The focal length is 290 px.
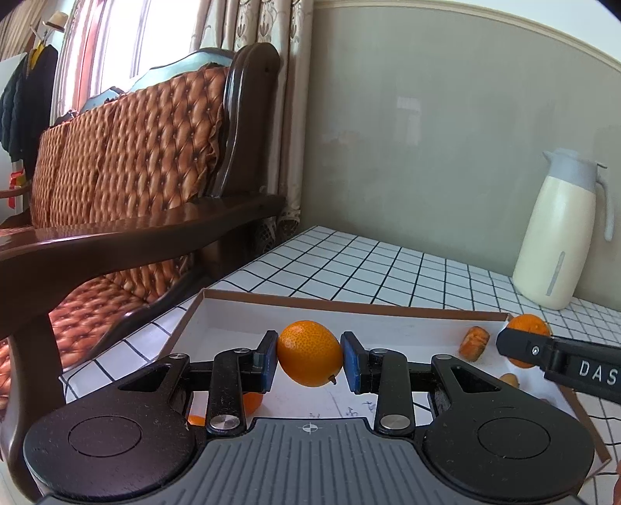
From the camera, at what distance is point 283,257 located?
462 millimetres

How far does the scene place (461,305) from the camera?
37.2 cm

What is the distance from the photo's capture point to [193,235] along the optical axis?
15.08 inches

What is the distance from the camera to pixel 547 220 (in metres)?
0.351

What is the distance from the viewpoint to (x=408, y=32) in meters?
0.430

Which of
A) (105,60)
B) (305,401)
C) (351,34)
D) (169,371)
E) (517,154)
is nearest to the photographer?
(169,371)

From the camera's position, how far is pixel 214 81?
0.469 metres

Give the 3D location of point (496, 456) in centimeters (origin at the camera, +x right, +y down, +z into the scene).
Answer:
(3.9, 4.0, 4.2)

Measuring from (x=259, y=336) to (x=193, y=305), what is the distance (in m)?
0.070

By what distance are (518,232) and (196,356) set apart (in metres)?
0.594

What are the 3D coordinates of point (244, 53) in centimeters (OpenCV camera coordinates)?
(-12.7, -41.4, 43.6)

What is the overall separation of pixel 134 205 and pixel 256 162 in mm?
300

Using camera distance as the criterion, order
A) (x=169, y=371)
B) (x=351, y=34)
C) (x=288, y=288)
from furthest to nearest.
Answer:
(x=351, y=34), (x=288, y=288), (x=169, y=371)

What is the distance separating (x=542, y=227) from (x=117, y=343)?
60.1 centimetres

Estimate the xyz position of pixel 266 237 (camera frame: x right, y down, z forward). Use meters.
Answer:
(-0.100, -0.070, 0.649)

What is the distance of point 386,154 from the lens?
1.812ft

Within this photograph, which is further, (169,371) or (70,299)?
(70,299)

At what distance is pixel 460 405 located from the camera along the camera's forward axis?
62 mm

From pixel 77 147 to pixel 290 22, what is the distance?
859mm

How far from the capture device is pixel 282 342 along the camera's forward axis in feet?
0.435

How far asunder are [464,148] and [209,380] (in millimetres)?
581

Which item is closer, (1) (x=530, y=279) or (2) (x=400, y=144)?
(1) (x=530, y=279)

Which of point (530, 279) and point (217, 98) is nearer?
point (530, 279)
